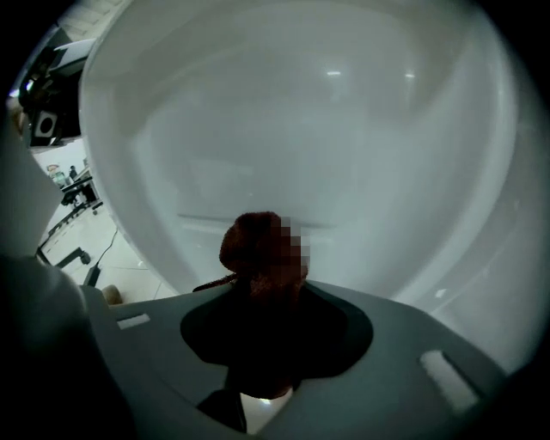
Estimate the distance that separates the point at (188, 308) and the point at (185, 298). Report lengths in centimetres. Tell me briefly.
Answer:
The point at (188, 308) and the point at (185, 298) are 1.0 centimetres apart.
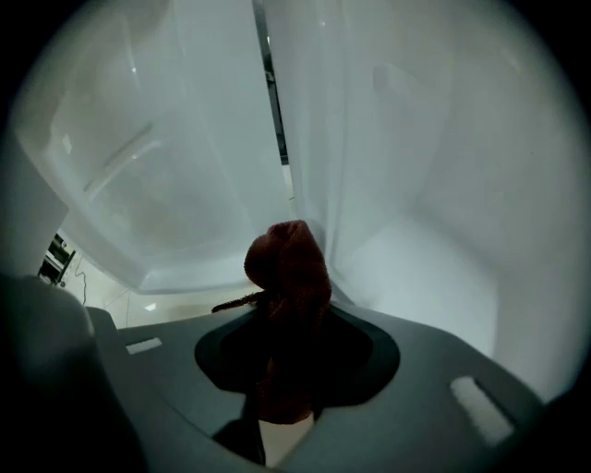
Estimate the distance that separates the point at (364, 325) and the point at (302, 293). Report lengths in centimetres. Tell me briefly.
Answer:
The point at (364, 325) and the point at (302, 293) are 4.3 centimetres apart.
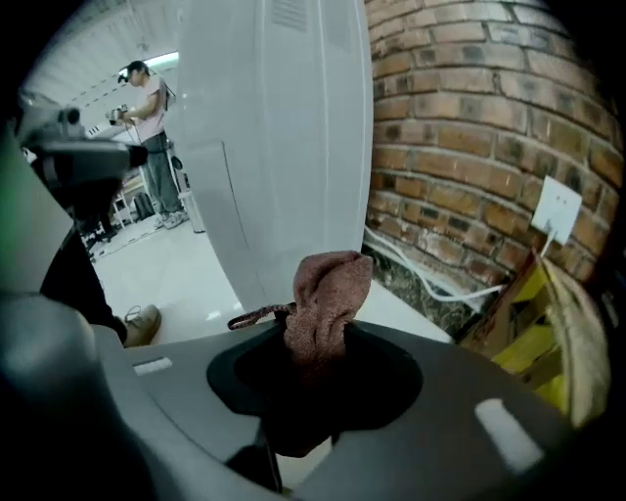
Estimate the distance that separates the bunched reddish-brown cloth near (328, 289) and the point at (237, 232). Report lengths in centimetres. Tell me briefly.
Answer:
The bunched reddish-brown cloth near (328, 289) and the point at (237, 232) are 12.4 centimetres apart.
